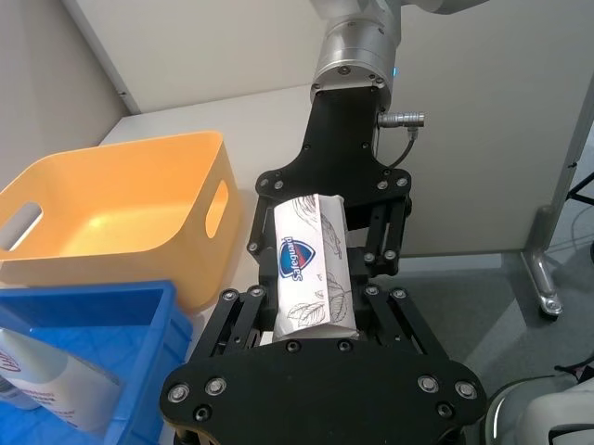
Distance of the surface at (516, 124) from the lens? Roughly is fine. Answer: The surface at (516, 124) sits 84 cm from the camera.
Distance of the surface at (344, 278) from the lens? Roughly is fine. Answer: The surface at (344, 278) sits 15 cm from the camera.
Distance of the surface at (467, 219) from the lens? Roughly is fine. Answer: The surface at (467, 219) sits 109 cm from the camera.
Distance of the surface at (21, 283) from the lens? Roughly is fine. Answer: The surface at (21, 283) sits 39 cm from the camera.
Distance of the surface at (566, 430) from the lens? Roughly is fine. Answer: The surface at (566, 430) sits 51 cm from the camera.
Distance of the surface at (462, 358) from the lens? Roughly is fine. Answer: The surface at (462, 358) sits 101 cm from the camera.
